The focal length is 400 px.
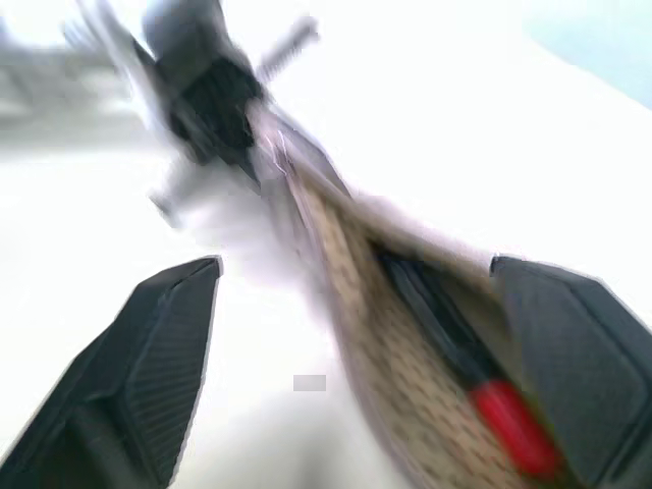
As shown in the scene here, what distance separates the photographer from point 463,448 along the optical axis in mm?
178

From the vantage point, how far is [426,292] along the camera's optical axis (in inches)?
8.78

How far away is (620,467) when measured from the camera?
6.2cm

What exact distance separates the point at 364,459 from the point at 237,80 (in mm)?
182

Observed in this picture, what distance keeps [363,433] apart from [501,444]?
0.205 ft

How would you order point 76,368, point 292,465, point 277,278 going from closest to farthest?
point 76,368 < point 292,465 < point 277,278

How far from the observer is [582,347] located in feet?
0.222

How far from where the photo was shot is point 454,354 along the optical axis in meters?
0.202

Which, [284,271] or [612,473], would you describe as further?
[284,271]

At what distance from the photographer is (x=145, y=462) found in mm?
62

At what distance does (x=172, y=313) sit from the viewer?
0.071 meters

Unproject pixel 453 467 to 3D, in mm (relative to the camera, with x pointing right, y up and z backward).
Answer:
(58, -97, -173)

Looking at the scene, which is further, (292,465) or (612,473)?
(292,465)

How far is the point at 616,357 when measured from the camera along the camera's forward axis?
0.060m

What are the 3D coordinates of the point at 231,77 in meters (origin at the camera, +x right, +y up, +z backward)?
(-0.043, 0.080, -0.192)

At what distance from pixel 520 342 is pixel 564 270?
0.020 meters

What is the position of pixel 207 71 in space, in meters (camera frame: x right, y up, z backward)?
(-0.053, 0.080, -0.186)

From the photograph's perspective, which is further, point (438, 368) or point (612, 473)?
point (438, 368)

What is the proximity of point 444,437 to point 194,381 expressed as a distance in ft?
0.468

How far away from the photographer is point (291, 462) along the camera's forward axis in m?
0.162

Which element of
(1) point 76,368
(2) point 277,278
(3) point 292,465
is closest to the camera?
(1) point 76,368

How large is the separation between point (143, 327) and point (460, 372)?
17.4 cm

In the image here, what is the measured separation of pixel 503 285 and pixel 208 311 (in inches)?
2.75
